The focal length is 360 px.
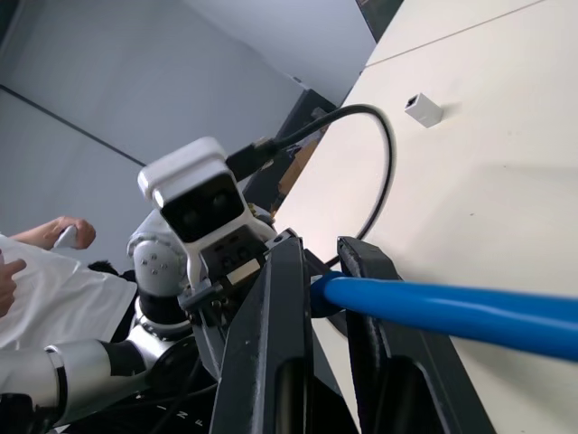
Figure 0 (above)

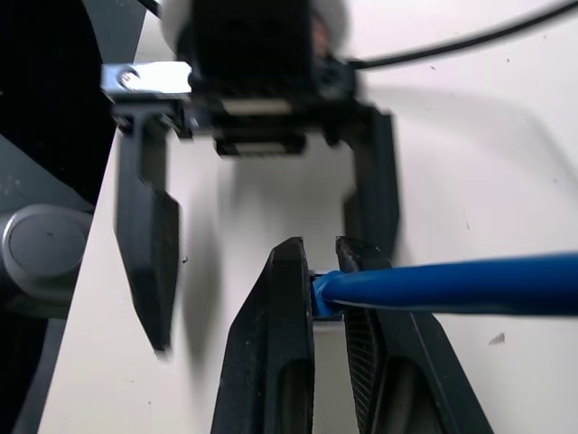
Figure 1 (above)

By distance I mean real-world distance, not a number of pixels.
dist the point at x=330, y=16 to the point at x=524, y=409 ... 14 centimeters
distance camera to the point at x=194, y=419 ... 12 centimeters
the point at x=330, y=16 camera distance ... 10 centimeters
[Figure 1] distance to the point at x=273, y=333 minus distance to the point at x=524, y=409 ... -5 centimeters
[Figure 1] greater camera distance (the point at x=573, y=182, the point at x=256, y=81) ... the point at x=573, y=182
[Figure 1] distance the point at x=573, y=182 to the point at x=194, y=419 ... 19 centimeters
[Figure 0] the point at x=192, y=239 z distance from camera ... 19 centimeters
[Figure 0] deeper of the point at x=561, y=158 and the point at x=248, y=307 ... the point at x=561, y=158
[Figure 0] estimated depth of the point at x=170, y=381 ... 33 centimeters
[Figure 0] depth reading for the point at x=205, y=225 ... 19 centimeters
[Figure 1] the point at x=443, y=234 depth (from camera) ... 15 centimeters
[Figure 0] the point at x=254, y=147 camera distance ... 20 centimeters
